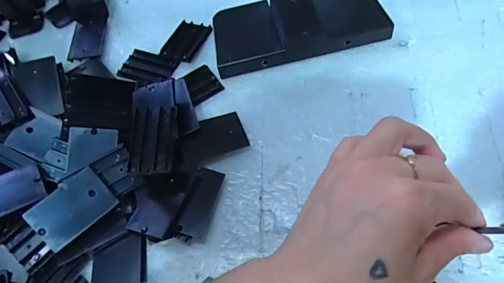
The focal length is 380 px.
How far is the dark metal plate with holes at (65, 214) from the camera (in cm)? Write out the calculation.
Endpoints: (39, 235), (102, 182)
Real size ≈ 6.1 cm
Size in the image = √((102 − 39)² + (235 − 182)²) = 82 px
Distance = focal length × real size / size in the image = 380 × 6.1 / 82 = 28.3 cm
